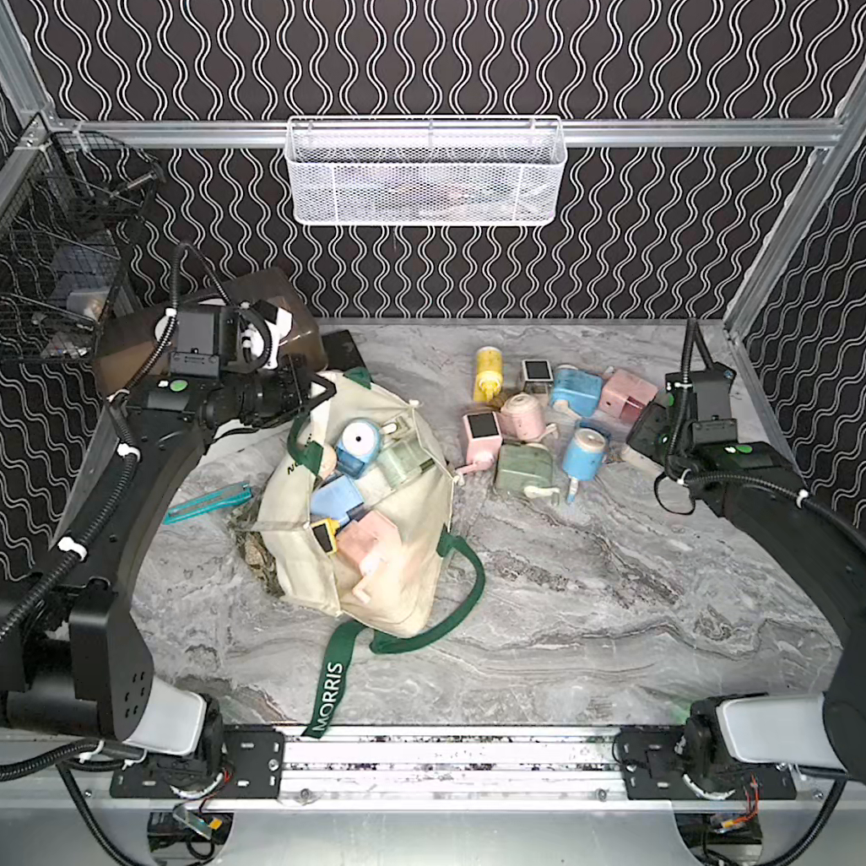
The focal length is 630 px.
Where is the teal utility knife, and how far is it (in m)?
(242, 492), 0.986 m
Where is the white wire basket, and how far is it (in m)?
(512, 178), 0.885 m
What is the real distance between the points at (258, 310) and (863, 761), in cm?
69.0
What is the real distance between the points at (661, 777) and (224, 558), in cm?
63.5
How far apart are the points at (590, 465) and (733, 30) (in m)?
0.64
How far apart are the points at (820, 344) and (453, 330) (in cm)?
61.3
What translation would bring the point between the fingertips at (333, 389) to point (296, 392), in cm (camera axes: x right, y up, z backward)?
-3.0, -0.4, 10.7
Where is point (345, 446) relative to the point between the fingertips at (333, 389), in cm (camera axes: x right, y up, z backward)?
0.6, -8.2, -10.0
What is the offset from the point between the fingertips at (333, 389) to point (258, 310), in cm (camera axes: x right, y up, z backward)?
-8.4, 9.6, 5.8
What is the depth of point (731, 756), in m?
0.64
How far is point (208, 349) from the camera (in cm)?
63.5
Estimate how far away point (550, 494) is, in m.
0.95
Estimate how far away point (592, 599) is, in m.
0.89
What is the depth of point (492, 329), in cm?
123.1
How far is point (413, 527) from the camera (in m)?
0.94
